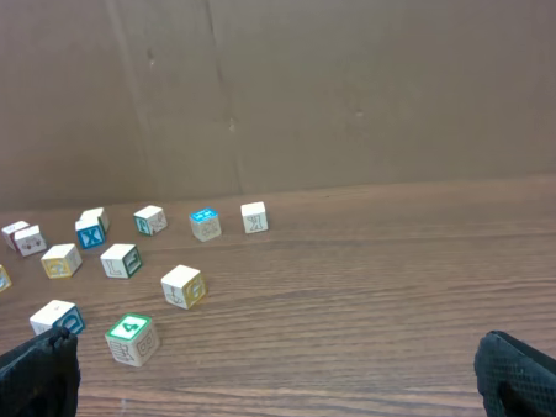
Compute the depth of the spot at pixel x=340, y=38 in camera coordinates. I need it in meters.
0.538 m
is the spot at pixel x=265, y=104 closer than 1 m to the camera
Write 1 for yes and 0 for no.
1
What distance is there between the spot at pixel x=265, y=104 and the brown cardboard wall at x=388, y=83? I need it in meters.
0.178 m
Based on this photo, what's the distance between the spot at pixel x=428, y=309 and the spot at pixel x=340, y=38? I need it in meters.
0.371 m
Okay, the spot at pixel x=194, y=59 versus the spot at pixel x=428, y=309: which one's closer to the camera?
the spot at pixel x=428, y=309
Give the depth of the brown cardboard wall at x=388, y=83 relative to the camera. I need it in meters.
0.554 m
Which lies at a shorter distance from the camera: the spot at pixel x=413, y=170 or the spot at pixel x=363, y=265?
the spot at pixel x=363, y=265
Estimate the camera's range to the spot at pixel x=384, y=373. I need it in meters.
0.305 m
